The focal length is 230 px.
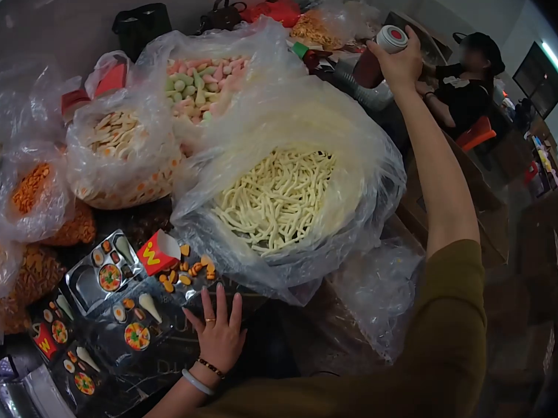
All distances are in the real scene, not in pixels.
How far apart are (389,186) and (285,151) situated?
0.283 meters

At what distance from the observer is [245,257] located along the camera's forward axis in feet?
1.376

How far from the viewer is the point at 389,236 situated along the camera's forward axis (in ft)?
2.717

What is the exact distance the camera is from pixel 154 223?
41.5cm

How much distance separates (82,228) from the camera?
0.357 meters

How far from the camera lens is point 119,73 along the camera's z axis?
0.417m

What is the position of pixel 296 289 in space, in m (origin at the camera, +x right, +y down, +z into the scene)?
(0.037, 0.164, 0.439)

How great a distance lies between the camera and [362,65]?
1.263 ft

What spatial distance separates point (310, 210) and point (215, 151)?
234 millimetres

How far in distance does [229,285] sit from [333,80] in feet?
2.471

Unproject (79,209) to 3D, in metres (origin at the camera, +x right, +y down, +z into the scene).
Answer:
(-0.424, -0.004, 0.344)

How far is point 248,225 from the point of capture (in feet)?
1.489

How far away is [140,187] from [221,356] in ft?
1.149

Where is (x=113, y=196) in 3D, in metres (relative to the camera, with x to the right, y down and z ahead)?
(-0.310, -0.025, 0.343)

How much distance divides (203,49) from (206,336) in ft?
2.184

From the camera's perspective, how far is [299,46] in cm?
66.5

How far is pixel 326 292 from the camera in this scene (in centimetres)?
62.8
